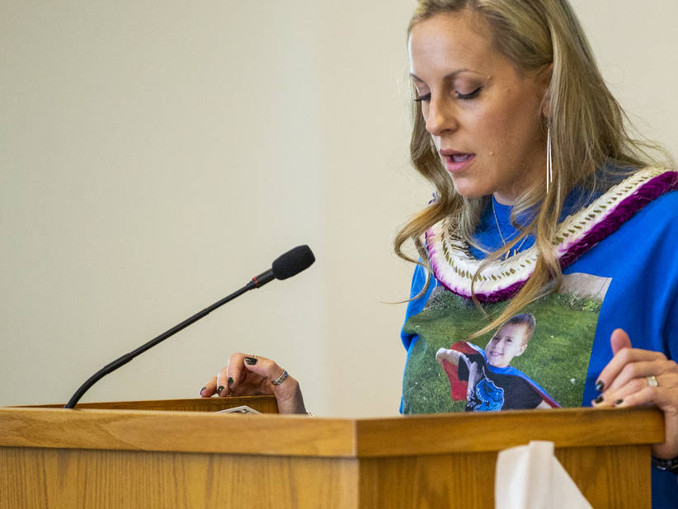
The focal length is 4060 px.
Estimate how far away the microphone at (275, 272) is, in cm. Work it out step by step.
Edges: (74, 392), (312, 251)
True size parallel to the image plane ≈ 32.9 cm
Size in pixels = √((312 - 74)² + (392 - 251)²) = 277 px
Distance = focal length · true size / size in pixels = 4060 · 32.9 / 277 = 482.2 cm
